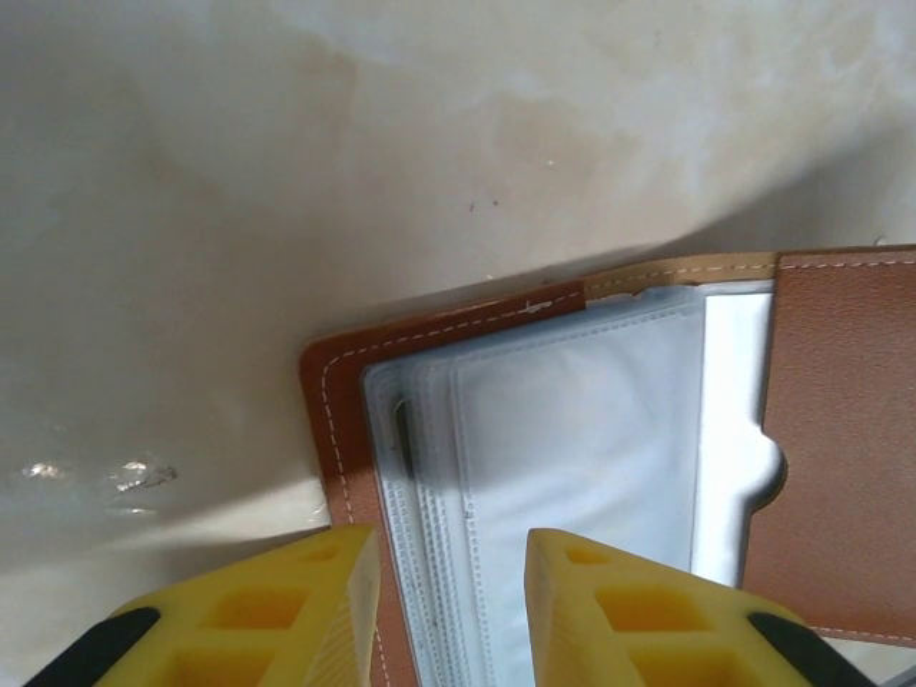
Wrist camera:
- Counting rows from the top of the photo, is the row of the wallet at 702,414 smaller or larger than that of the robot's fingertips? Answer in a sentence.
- The row number is smaller for the wallet at 702,414.
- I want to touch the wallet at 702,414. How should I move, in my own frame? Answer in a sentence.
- My fingers reach the wallet at 702,414 once I move 5.5 centimetres to the right, 0.4 centimetres up and 3.7 centimetres forward.
